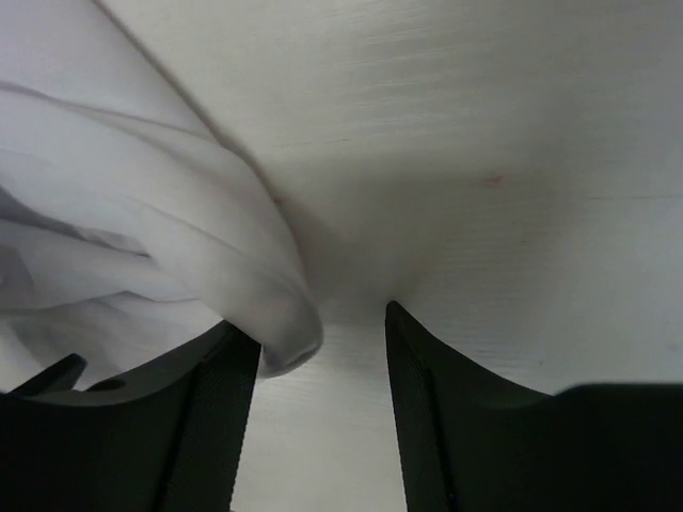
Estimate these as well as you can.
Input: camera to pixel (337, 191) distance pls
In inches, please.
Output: 4.8 inches
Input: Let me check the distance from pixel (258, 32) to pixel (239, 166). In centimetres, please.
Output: 3.8 centimetres
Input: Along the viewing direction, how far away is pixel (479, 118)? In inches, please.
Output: 3.9 inches
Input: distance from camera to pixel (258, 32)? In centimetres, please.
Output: 10.1 centimetres
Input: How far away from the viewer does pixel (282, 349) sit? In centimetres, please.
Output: 14.4 centimetres
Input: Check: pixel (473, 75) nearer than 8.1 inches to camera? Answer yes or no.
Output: Yes
